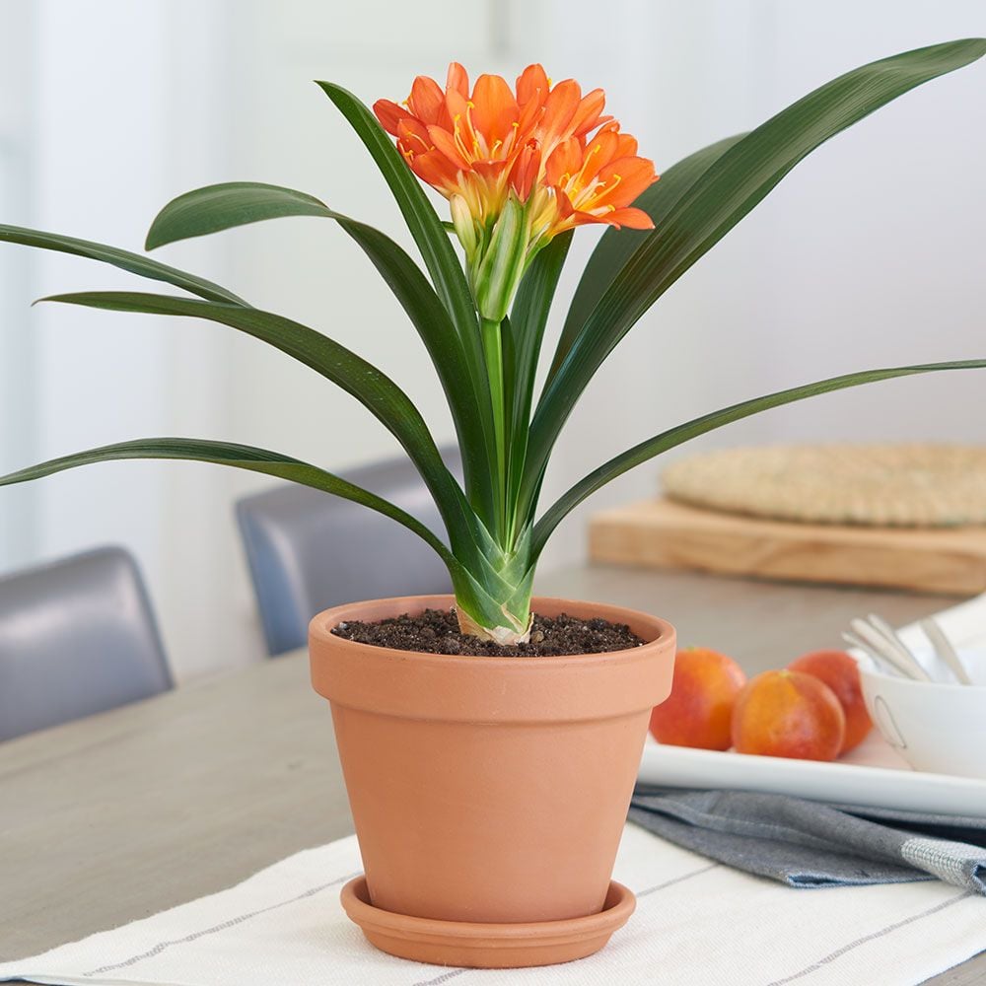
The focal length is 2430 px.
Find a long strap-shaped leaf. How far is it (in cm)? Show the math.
Location: (328, 368)
Opposite edges: (50, 297), (476, 522)
Apparent size = √((476 − 50)² + (522 − 297)²) = 482 px
Actual size ≈ 22.3 cm
Distance = focal length × actual size / apparent size = 2430 × 22.3 / 482 = 112.4 cm
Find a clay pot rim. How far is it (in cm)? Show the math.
Location: (513, 663)
Opposite edges: (309, 627), (672, 639)
Apparent size = √((672 − 309)² + (639 − 627)²) = 363 px
Actual size ≈ 18.3 cm
Distance = focal length × actual size / apparent size = 2430 × 18.3 / 363 = 122.5 cm
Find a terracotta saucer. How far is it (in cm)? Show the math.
Location: (486, 936)
Opposite edges: (350, 918), (619, 927)
Apparent size = √((619 − 350)² + (927 − 918)²) = 269 px
Actual size ≈ 13.4 cm
Distance = focal length × actual size / apparent size = 2430 × 13.4 / 269 = 121.0 cm
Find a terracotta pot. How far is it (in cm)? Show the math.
Location: (490, 764)
Opposite edges: (339, 755), (635, 770)
Apparent size = √((635 − 339)² + (770 − 755)²) = 296 px
Actual size ≈ 14.4 cm
Distance = focal length × actual size / apparent size = 2430 × 14.4 / 296 = 118.2 cm
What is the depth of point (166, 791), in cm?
157.2
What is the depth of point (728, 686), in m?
1.546
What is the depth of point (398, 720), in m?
1.164
